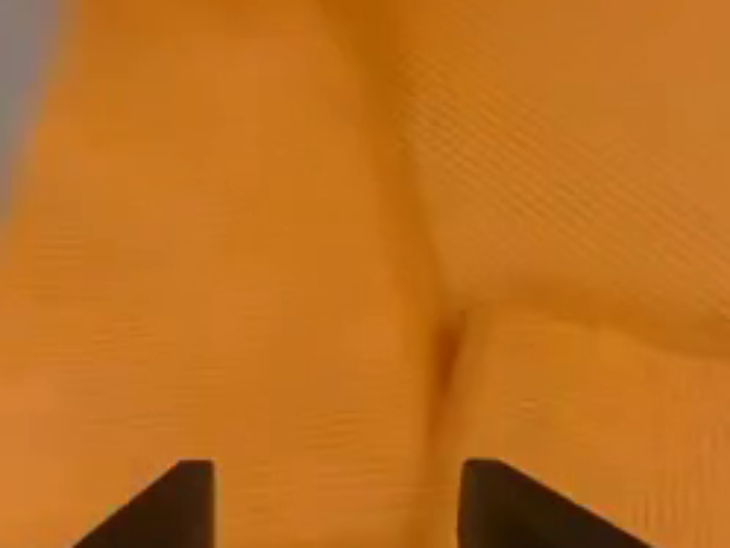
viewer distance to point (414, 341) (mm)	183
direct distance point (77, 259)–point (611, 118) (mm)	111
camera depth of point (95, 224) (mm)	202
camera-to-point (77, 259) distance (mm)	200
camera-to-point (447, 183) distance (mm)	185
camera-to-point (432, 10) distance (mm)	194
